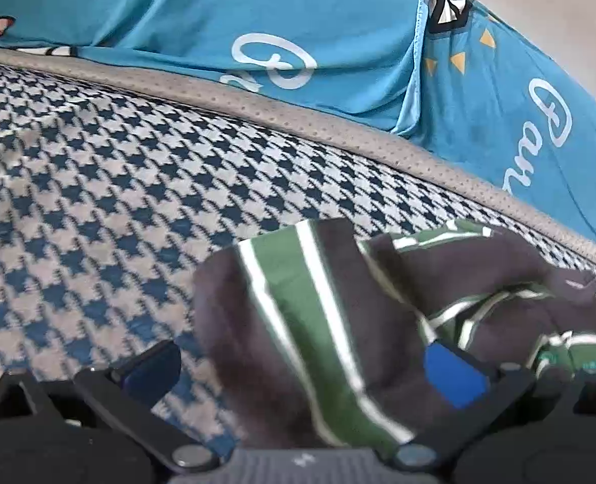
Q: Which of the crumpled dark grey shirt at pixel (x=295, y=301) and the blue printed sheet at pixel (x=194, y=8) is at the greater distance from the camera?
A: The blue printed sheet is further.
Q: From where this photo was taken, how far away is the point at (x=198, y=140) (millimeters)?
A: Roughly 267 mm.
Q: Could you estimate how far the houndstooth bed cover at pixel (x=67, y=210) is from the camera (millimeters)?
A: That's 189 mm.
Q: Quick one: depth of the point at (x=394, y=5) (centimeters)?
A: It's about 28.7 cm away.
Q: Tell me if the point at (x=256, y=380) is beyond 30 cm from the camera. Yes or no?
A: No
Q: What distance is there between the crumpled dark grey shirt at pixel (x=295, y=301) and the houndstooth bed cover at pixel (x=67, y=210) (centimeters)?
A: Just about 14.1 cm.
